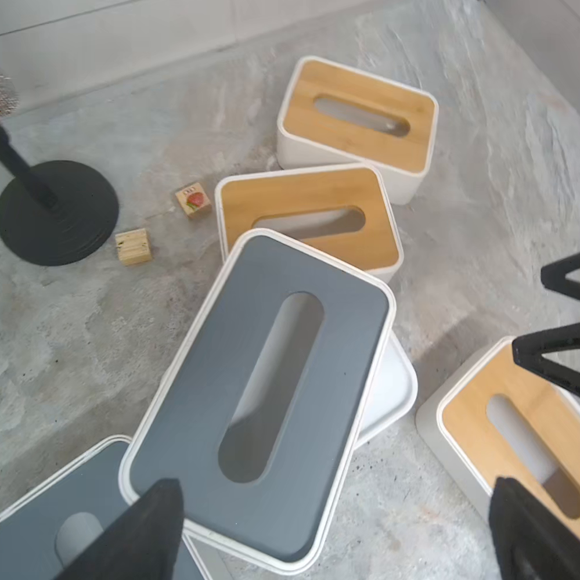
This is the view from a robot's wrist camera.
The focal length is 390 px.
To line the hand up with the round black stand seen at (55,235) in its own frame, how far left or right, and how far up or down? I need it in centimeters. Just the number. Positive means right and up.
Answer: -28.6, -6.0
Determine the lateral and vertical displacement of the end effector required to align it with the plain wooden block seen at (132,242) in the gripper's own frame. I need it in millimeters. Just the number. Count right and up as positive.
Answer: -212, -70
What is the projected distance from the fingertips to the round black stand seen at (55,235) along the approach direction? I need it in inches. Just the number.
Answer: 11.9
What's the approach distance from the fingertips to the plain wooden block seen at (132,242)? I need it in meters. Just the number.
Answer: 0.306
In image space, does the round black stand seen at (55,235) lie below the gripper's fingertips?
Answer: no
